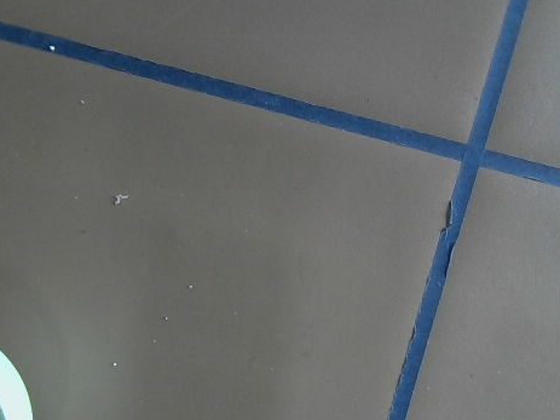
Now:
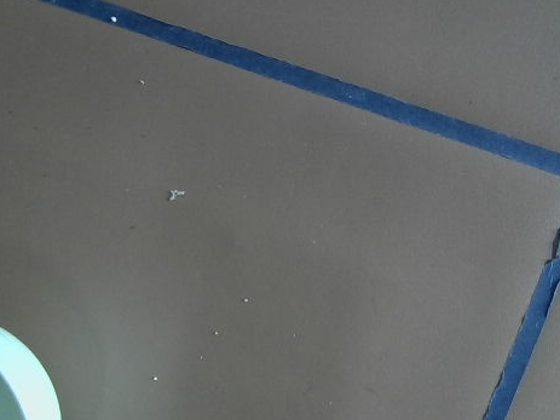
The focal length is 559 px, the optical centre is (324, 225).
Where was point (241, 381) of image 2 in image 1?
[192, 358]
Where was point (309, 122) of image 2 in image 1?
[232, 127]
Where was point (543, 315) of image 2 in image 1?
[443, 275]
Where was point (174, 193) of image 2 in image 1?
[119, 197]
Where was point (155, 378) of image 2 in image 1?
[114, 363]
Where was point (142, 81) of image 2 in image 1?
[82, 101]
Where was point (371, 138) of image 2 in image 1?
[287, 137]
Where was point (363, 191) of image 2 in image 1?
[284, 183]
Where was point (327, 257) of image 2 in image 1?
[258, 242]
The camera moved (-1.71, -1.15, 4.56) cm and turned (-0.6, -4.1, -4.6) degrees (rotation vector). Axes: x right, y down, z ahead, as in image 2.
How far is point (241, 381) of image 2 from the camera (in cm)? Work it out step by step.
In image 1: (192, 358)
Lens distortion: small
Corrected for the turn = (192, 358) rotated by (0.6, 4.1, 4.6) degrees = (224, 341)
Parallax in y = 341 − 381 = -40 px
Pixels from centre = 341 − 225 = 116 px
Depth = (focal length × move down − pixels from centre × move ahead) ÷ parallax = (559 × (-1.15) − 116 × 4.56) ÷ (-40) = (-642.85 − 528.96) ÷ (-40) = -1171.81 ÷ (-40) = 29.3 cm
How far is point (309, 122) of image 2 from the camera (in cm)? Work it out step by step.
In image 1: (232, 127)
Lens distortion: small
Corrected for the turn = (232, 127) rotated by (0.6, 4.1, 4.6) degrees = (281, 116)
Parallax in x = 281 − 309 = -28 px
Pixels from centre = 281 − 324 = -43 px
Depth = (focal length × move right − pixels from centre × move ahead) ÷ parallax = (559 × (-1.71) − (-43) × 4.56) ÷ (-28) = (-955.89 − (-196.08)) ÷ (-28) = -759.81 ÷ (-28) = 27.1 cm
